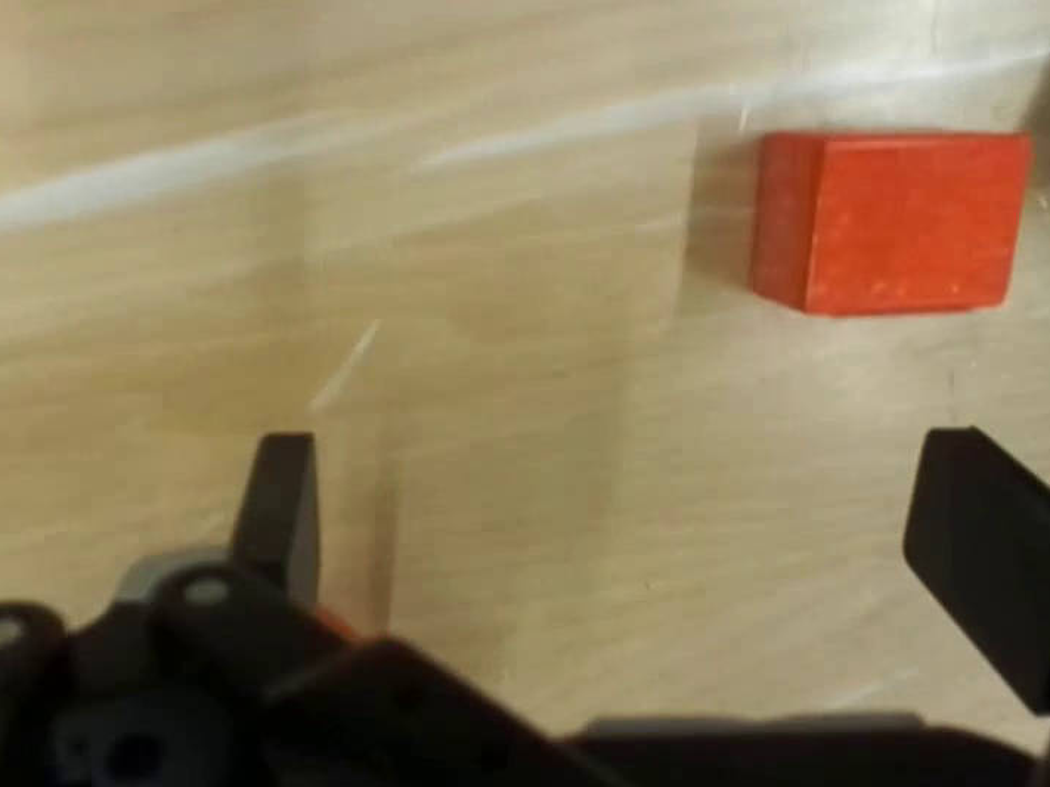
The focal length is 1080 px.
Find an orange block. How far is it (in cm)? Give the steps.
Pixel: (889, 208)
Opposite edges: (889, 312), (891, 135)
Size in the image = √((891 − 889)² + (312 − 135)²) = 177 px
Actual size ≈ 2.7 cm
Depth = focal length × actual size ÷ size in the image = 1080 × 2.7 ÷ 177 = 16.5 cm
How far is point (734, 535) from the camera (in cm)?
20.5
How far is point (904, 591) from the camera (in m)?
0.215
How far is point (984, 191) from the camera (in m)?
0.170
